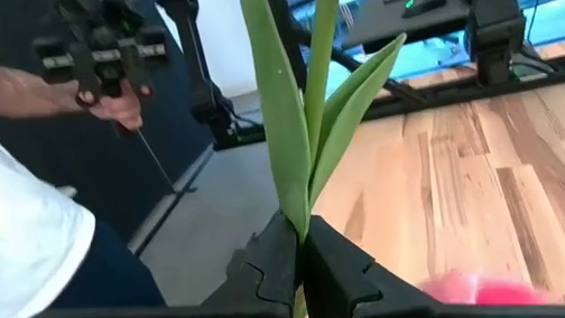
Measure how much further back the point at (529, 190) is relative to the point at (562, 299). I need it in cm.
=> ~12.7 cm
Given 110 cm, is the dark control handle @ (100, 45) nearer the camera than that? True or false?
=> true
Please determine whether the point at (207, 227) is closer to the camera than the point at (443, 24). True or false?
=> false
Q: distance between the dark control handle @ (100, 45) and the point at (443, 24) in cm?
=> ~88.3 cm
